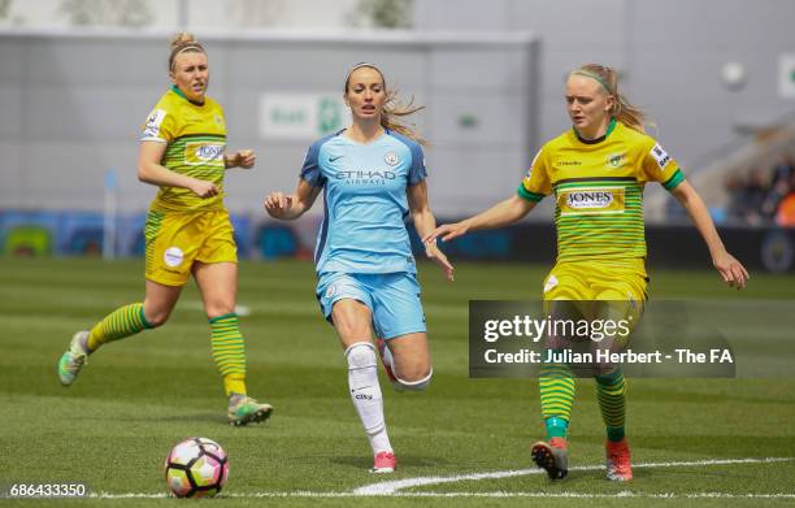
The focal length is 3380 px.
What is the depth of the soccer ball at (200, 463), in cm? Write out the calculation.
Edge pixels: (164, 467), (229, 467)
Actual size: about 28.6 cm
Size in the image = 229 - 164 = 65 px
Distance = focal length * actual size / size in the image = 3380 * 28.6 / 65 = 1487.2 cm
